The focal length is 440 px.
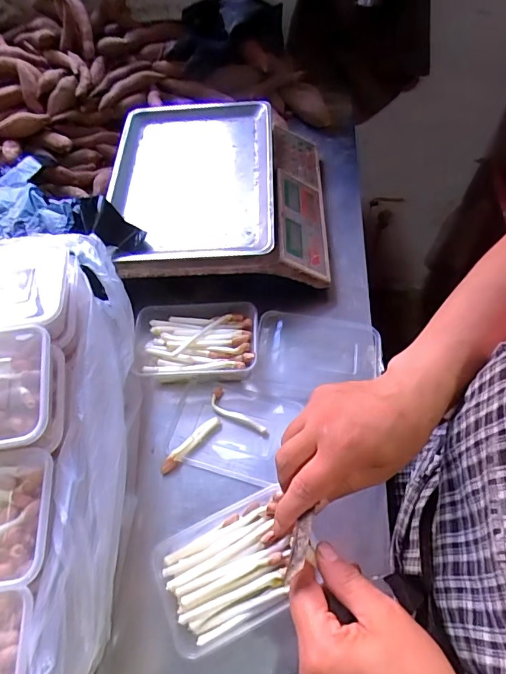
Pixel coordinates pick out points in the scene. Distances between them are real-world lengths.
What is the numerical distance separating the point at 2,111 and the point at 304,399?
70.4 centimetres

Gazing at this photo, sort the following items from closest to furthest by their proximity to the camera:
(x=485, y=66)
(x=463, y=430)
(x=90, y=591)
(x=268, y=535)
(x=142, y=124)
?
1. (x=463, y=430)
2. (x=90, y=591)
3. (x=268, y=535)
4. (x=142, y=124)
5. (x=485, y=66)

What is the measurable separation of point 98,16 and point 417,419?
879 mm

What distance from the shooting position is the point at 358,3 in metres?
0.683

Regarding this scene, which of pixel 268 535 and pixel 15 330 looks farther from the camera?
pixel 268 535

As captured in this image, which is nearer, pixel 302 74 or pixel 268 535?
pixel 268 535

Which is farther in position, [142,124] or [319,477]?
[142,124]

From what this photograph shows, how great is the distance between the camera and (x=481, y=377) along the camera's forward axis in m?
0.304

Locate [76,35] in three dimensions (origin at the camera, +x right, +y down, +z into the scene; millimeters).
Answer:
(-320, -544, 799)

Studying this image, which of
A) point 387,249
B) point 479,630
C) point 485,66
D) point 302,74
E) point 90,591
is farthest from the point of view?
point 387,249

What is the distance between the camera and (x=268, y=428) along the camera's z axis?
569 millimetres

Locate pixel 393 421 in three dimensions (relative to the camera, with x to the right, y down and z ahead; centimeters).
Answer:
(9.6, 5.8, 30.1)

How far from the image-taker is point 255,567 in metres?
0.456

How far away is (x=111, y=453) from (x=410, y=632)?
0.311 meters

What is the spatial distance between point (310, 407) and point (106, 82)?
73.0 centimetres

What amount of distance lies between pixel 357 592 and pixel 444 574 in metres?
0.073

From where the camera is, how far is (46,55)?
0.763m

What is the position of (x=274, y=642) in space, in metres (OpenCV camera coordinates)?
(0.022, 0.315, 0.455)

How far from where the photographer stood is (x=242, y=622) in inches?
17.33

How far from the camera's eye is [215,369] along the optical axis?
56.6 cm

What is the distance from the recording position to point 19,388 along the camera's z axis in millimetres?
395

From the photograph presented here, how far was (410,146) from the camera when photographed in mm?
1114

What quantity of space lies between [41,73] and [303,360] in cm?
65.4
